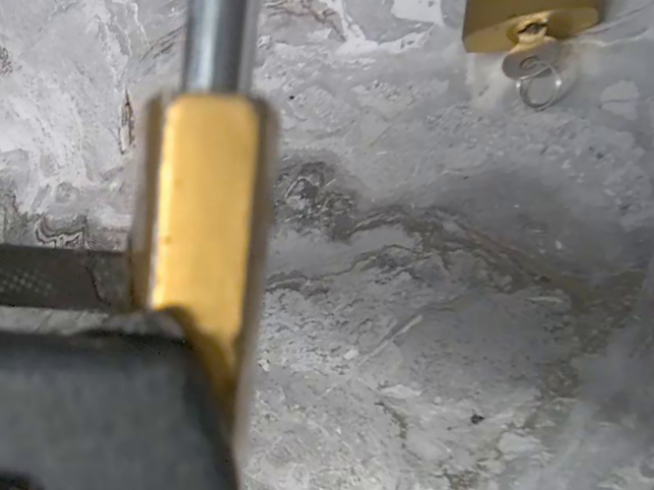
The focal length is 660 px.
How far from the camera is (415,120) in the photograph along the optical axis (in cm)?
32.4

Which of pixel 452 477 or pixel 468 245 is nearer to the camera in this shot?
pixel 452 477

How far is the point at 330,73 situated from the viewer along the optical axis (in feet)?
1.19

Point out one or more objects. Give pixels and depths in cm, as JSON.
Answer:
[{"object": "padlock", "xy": [204, 227], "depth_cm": 5.9}]

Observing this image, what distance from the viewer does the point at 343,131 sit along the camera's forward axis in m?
0.34

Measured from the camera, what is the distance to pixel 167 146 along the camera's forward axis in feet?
0.20

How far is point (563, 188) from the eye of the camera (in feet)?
0.92

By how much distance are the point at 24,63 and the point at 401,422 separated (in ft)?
1.47

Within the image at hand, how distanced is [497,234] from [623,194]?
40 mm

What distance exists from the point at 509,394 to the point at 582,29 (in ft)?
0.46

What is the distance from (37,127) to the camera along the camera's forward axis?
481 millimetres

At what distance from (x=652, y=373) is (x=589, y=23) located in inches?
5.23

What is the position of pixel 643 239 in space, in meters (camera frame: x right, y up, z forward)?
(0.099, 0.000, 0.260)

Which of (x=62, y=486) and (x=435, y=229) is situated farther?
(x=435, y=229)

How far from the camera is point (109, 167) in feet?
1.37

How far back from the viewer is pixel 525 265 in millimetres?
272

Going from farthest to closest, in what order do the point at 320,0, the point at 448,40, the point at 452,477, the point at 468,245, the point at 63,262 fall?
the point at 320,0 → the point at 448,40 → the point at 468,245 → the point at 452,477 → the point at 63,262

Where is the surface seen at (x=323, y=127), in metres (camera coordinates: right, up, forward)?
(-0.006, 0.054, 0.347)
